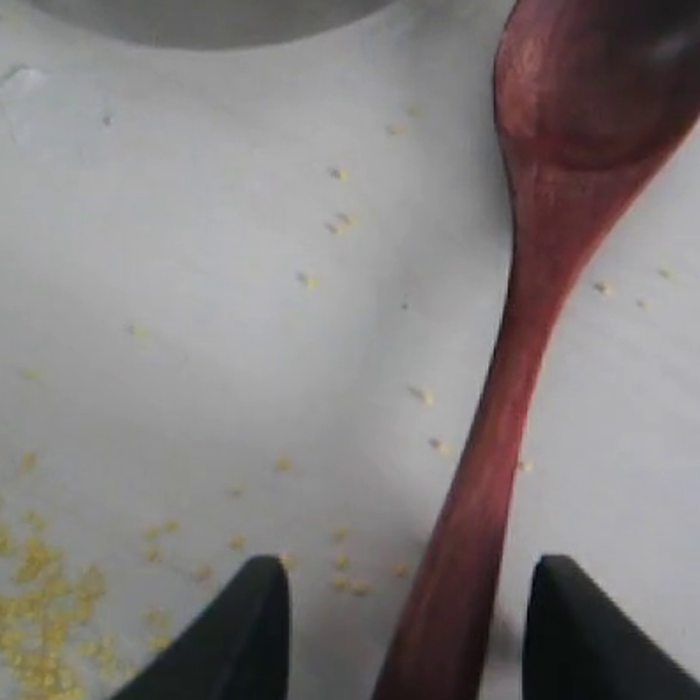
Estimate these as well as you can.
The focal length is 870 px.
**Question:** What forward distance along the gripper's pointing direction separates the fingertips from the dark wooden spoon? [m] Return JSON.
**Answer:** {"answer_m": 0.067}

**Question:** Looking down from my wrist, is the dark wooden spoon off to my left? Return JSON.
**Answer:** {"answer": false}

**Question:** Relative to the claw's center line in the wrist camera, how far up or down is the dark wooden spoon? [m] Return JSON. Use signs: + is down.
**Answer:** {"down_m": -0.068}

